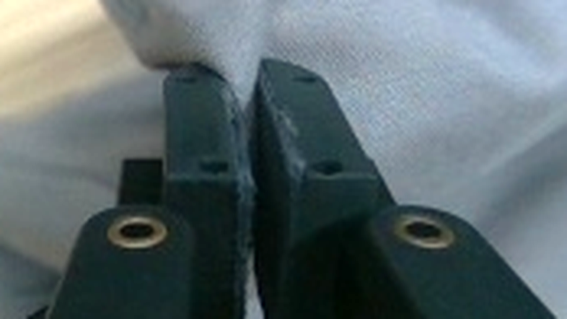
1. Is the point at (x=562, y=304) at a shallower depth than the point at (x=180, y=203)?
no
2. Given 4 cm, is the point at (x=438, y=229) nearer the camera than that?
no
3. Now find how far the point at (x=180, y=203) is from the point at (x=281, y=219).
1.1 cm
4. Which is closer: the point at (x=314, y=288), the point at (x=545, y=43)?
the point at (x=314, y=288)
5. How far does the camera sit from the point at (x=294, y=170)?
7.8 cm
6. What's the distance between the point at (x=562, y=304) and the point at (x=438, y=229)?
16.9 cm
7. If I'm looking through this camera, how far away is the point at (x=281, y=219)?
8.1 cm
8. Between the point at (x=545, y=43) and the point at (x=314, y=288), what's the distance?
7.4 cm
